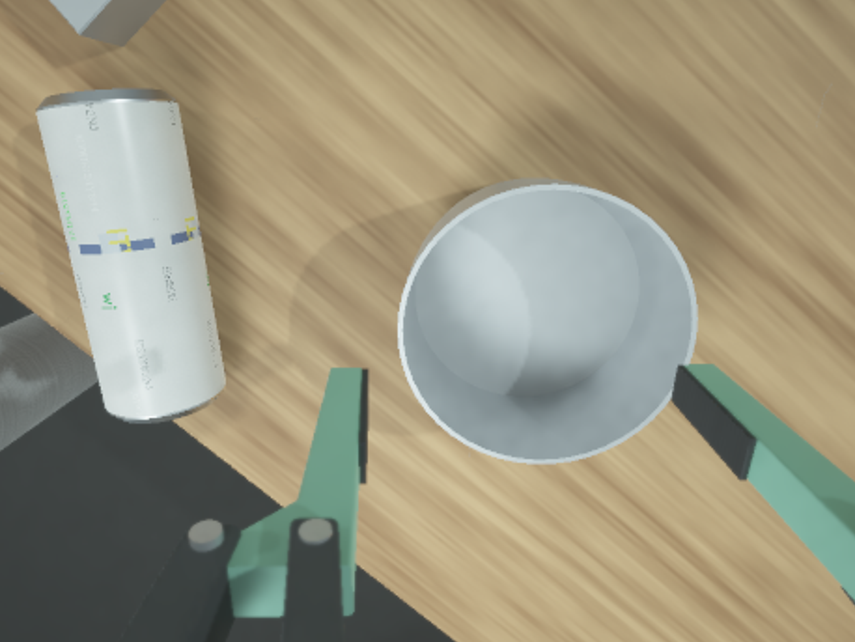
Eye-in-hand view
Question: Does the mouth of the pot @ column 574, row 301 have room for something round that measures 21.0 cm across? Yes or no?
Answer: No

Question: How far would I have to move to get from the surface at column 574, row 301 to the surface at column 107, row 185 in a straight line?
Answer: 19.8 cm

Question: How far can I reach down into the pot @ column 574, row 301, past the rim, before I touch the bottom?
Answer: 5.6 cm

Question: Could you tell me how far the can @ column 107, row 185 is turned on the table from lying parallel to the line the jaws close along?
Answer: 85 deg

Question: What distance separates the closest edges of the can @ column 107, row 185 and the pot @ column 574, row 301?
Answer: 8.6 cm

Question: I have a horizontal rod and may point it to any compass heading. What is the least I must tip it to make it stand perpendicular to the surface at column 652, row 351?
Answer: 1 deg

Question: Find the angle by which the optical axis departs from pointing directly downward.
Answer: 17 deg

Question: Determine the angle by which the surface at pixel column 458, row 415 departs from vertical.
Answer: 1 deg

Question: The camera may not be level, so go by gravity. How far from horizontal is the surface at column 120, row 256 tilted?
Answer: 13 deg

